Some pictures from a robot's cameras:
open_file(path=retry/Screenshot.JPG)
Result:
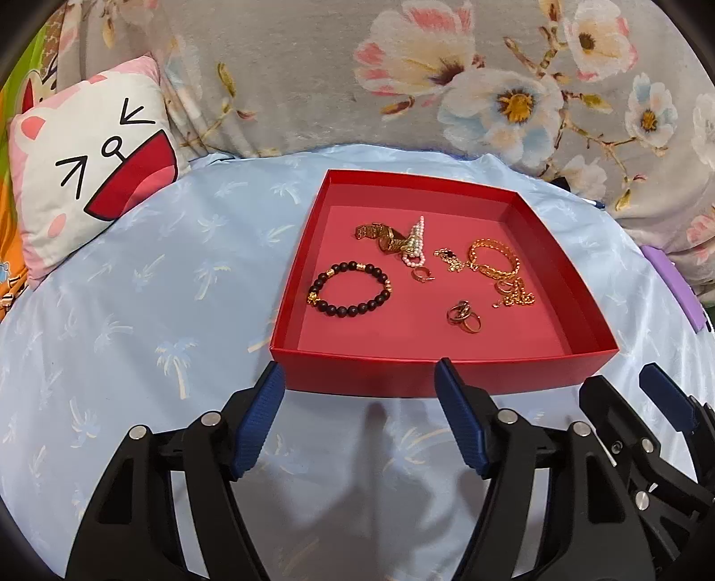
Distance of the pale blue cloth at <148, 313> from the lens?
Depth: 19.6 cm.
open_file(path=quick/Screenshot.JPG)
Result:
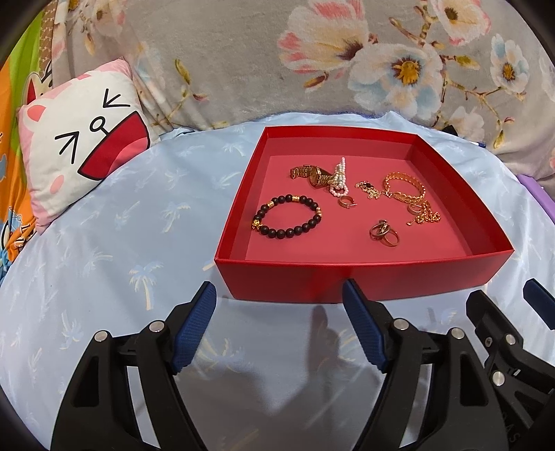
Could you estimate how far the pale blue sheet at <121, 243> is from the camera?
Roughly 20.0 cm from the viewpoint.
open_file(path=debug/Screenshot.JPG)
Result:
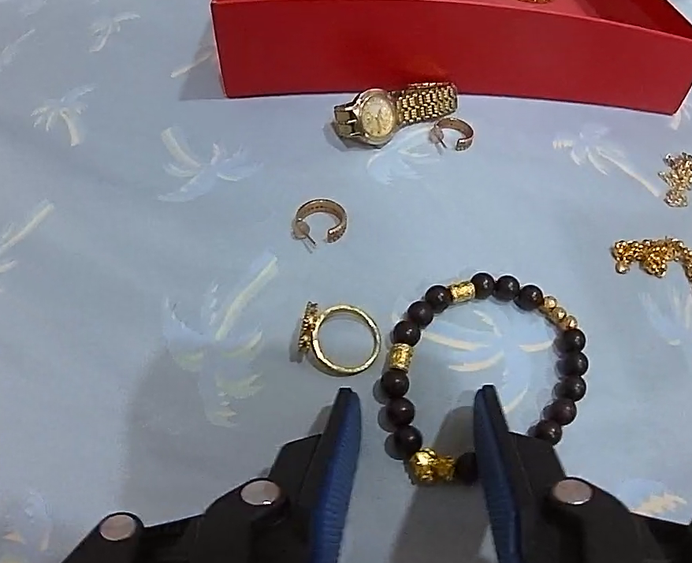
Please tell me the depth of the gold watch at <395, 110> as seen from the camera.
Its depth is about 18.8 cm.
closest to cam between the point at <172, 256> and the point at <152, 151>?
That's the point at <172, 256>.
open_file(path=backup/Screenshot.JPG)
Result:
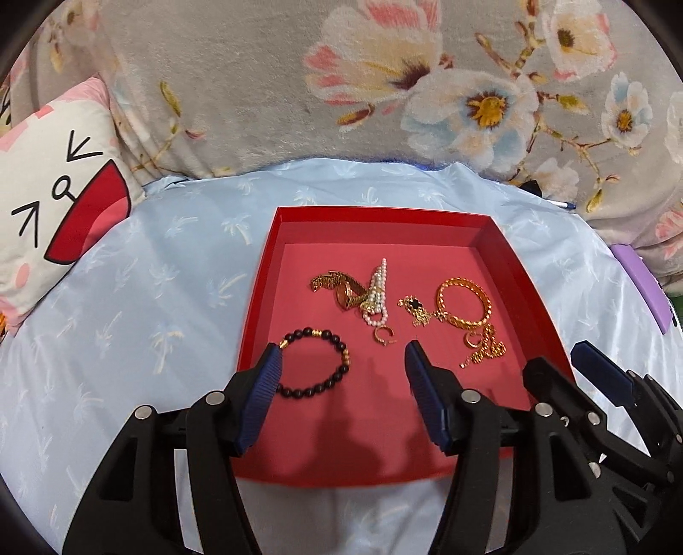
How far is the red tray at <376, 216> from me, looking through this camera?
Close to 26.8 cm.
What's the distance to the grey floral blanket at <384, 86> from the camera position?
I'd say 28.3 cm.
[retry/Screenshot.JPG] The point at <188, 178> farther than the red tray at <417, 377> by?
The gap is 20.0 cm.
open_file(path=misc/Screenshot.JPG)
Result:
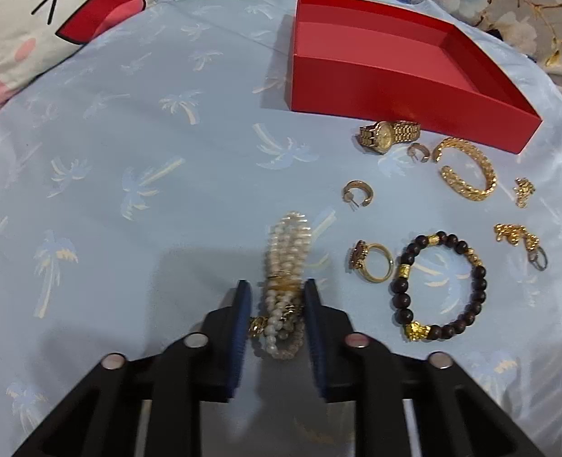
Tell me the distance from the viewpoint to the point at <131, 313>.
12.0 cm.
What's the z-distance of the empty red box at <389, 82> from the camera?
17.0 cm, roughly.
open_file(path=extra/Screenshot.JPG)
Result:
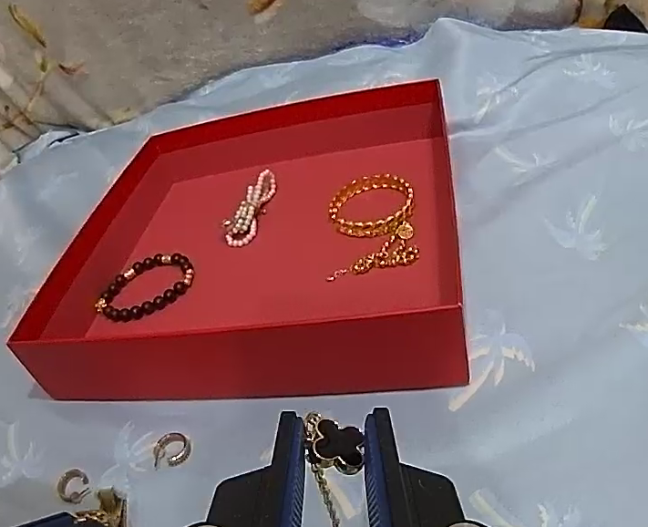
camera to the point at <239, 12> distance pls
It's about 53.8 cm away.
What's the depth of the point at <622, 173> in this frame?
I'd say 32.5 cm.
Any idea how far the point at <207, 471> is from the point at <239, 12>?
Roughly 46.2 cm.
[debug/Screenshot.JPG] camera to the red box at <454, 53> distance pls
I'd say 19.0 cm.
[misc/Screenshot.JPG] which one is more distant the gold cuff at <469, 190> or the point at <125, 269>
That's the gold cuff at <469, 190>.
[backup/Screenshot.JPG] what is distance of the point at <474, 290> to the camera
It's about 24.8 cm away.
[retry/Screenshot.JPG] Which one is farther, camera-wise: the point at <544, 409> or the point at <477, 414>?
Probably the point at <544, 409>.
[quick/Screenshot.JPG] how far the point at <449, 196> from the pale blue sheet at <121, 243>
It's about 39.6 cm.
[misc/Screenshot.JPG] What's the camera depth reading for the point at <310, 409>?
Estimated at 10.3 cm.
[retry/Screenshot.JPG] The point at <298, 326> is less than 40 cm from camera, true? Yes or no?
yes
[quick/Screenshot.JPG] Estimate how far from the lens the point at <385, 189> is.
That's 23.9 cm.
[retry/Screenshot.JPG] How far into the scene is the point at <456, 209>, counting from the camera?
32.0 cm from the camera.
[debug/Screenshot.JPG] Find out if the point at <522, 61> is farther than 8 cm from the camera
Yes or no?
yes
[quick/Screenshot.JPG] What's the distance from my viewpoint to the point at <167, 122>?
Close to 46.0 cm.
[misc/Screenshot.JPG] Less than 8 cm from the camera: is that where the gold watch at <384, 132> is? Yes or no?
no
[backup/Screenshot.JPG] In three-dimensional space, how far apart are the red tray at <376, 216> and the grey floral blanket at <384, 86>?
Looks like 19.6 cm.
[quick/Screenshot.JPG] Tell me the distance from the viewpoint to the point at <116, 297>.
14.6 cm.
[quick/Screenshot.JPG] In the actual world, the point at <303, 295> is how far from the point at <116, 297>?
Close to 16.6 cm.
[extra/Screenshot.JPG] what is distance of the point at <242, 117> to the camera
The point at <242, 117> sits about 43.5 cm away.
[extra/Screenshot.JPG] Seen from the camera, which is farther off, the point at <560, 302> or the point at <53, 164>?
My answer is the point at <53, 164>.
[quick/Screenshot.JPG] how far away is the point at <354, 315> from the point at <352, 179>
About 20.6 cm.
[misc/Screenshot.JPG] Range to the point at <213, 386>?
I'd estimate 6.5 cm.
